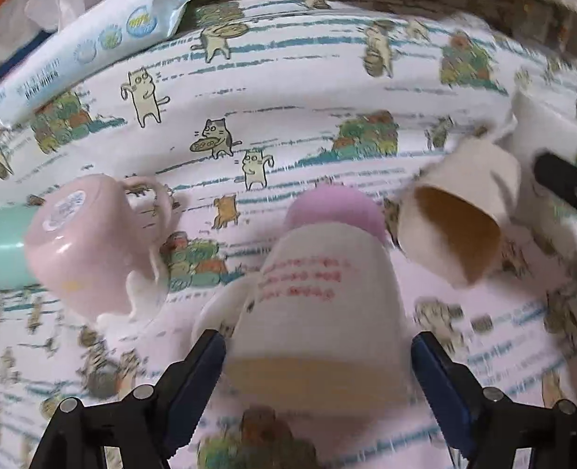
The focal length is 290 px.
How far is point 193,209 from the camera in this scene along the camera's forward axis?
0.259 meters

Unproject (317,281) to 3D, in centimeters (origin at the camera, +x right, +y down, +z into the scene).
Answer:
(1.1, 1.7, 10.4)

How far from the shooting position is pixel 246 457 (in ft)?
0.386

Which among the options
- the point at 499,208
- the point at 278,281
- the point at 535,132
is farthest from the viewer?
the point at 535,132

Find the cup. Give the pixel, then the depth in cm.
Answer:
(322, 291), 10.0 cm

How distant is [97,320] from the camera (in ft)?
0.508

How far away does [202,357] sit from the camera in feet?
0.291

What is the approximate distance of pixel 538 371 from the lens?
117 mm

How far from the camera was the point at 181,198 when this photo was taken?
0.895 feet

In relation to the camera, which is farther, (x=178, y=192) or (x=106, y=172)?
(x=178, y=192)

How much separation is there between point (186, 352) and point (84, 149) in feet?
0.686

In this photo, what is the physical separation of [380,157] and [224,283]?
0.207 m

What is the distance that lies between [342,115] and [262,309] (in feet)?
0.692

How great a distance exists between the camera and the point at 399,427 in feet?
0.391

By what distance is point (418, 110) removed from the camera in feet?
0.817

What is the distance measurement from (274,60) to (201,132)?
8.7 cm

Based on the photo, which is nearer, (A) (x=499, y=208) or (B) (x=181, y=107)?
(A) (x=499, y=208)

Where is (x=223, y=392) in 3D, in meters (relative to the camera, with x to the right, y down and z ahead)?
(-0.039, 0.090, 0.145)
